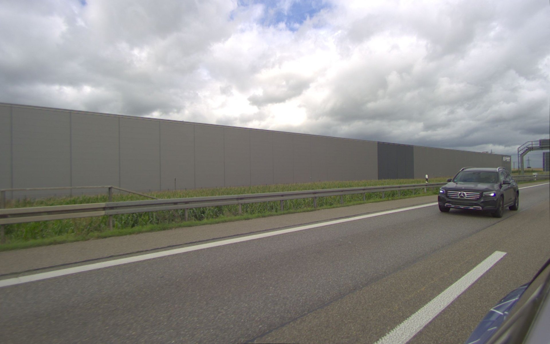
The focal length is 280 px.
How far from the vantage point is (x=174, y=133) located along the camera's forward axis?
2336 inches

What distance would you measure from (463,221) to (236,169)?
203 ft

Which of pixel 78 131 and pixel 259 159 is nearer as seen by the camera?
pixel 78 131

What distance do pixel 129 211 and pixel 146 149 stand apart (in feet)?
174

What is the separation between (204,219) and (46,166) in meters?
44.8

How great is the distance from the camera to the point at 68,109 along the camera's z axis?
48.1 meters

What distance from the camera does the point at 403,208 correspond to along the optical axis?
11270 mm

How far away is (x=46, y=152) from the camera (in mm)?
46207

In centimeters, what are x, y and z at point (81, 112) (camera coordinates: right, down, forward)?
(-3286, -943, 4928)

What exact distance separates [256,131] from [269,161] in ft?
27.3

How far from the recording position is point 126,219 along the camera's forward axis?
526 inches

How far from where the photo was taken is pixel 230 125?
67.9 m

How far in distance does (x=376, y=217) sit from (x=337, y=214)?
123cm

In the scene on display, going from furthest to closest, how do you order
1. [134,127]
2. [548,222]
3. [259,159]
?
1. [259,159]
2. [134,127]
3. [548,222]

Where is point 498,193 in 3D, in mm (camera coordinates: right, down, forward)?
(7481, 771, 9380)

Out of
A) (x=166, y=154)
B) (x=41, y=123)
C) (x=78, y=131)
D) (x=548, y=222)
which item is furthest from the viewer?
(x=166, y=154)

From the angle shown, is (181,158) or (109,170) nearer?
(109,170)

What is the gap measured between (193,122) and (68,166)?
79.0 ft

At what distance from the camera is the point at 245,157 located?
2766 inches

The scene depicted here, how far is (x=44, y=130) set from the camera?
46.1 meters

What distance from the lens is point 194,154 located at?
203 ft

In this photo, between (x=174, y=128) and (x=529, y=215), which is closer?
(x=529, y=215)

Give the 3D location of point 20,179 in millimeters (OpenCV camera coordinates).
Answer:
(-39004, 1547, 44157)
